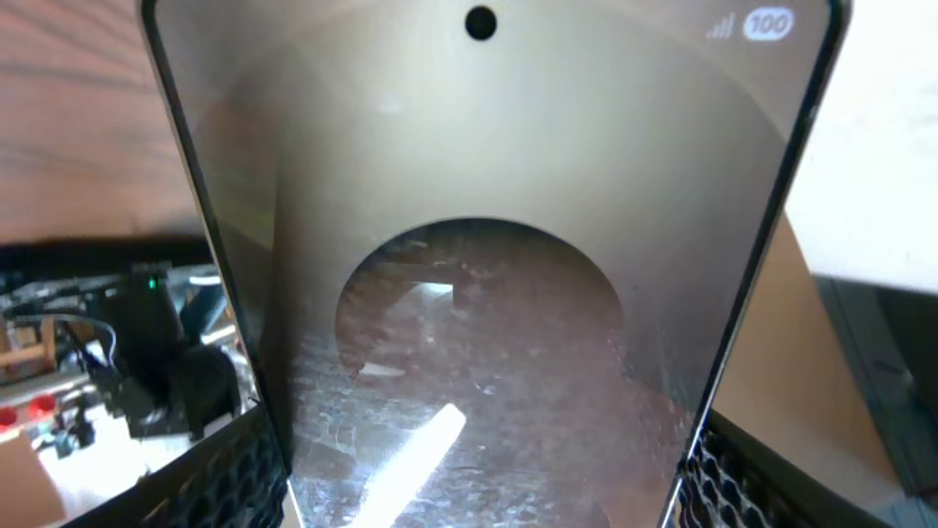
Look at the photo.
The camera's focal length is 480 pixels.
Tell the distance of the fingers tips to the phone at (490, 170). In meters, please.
I'd put it at 0.056 meters.
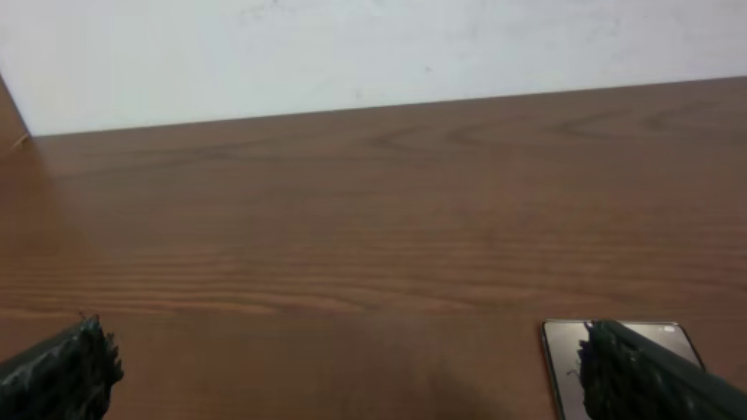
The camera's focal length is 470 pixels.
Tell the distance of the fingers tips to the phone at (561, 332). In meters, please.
I'd put it at 0.234 meters.
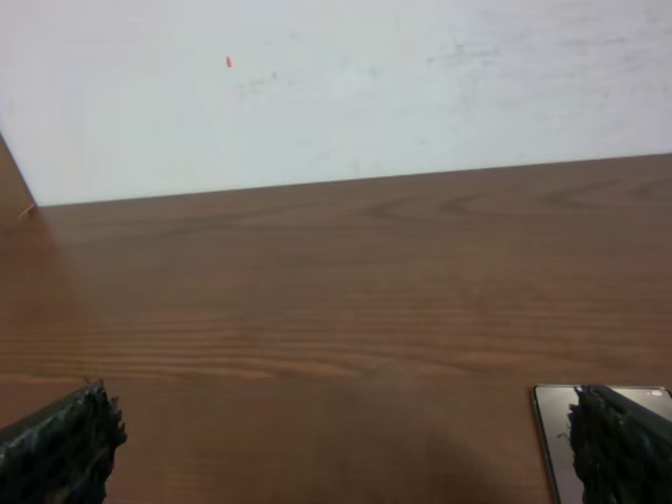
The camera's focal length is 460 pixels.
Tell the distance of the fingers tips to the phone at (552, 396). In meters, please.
I'd put it at 0.234 meters.
